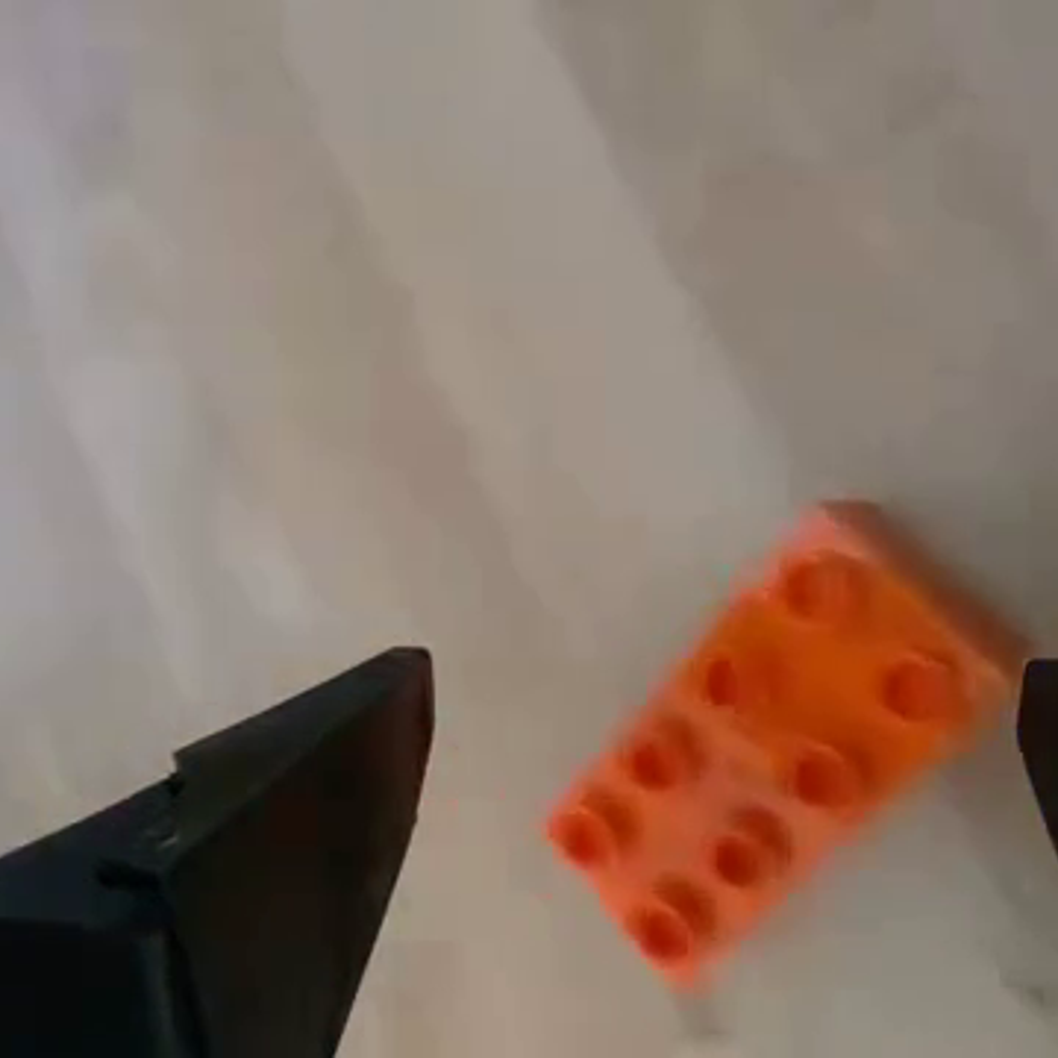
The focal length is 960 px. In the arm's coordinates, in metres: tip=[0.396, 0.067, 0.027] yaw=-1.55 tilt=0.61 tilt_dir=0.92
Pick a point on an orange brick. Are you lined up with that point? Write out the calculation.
Orange brick: pixel (786, 730)
Spot straight below the gripper: (794, 685)
Offset right in the image ≈ -0.001 m
Offset up in the image ≈ -0.006 m
Image right, in the arm's axes = (cos(yaw), sin(yaw)) = (cos(-1.55), sin(-1.55)) = (0.021, -1.000)
Image up, in the arm's axes = (-sin(yaw), cos(yaw)) = (1.000, 0.021)
Move = offset right · image right + offset up · image up = -0.001 · (0.021, -1.000) + (-0.006) · (1.000, 0.021) = (-0.006, 0.001) m
New position = tip + move = (0.396, 0.067) + (-0.006, 0.001) = (0.390, 0.068) m
Length of the move = √((-0.006)² + 0.001²) = 0.006 m
Lined up (within 0.02 m)? 0.006 < 0.02, so yes
